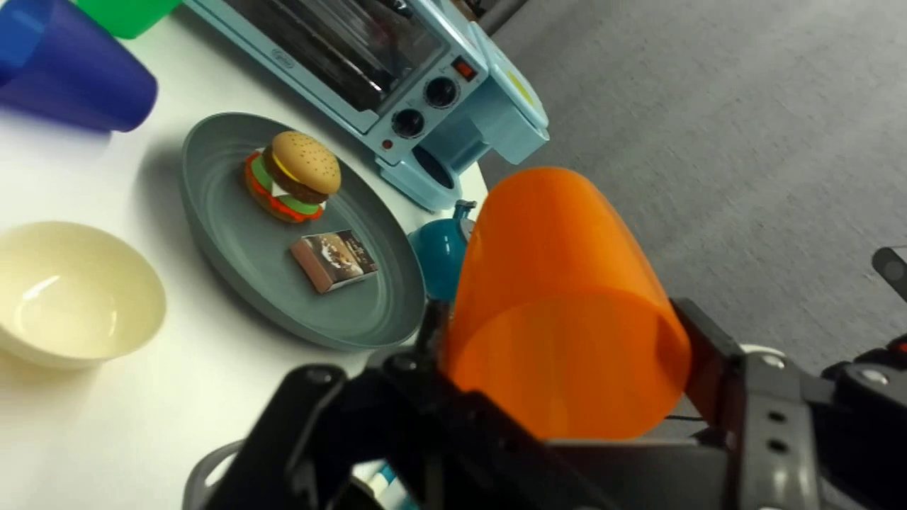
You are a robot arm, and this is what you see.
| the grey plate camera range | 40 cm. |
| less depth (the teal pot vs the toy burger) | The toy burger. |
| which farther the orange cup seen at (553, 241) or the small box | The small box. |
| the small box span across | 5 cm. |
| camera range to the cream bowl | 27 cm. |
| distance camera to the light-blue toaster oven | 61 cm. |
